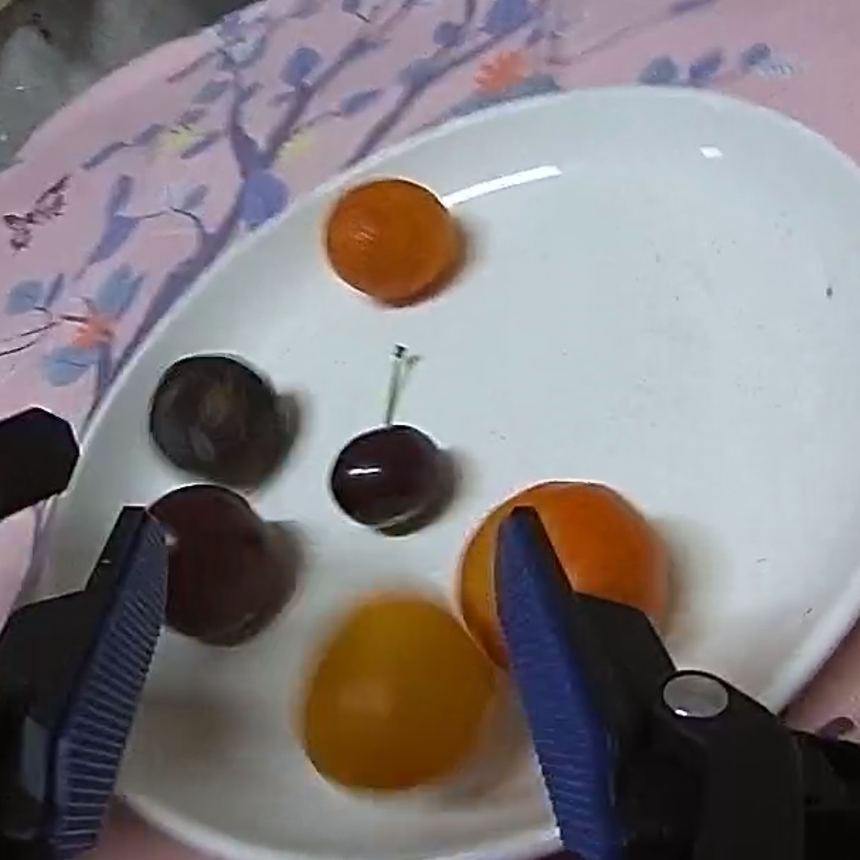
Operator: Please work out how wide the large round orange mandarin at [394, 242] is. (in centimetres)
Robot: about 4.5 centimetres
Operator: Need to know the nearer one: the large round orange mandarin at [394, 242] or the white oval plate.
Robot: the white oval plate
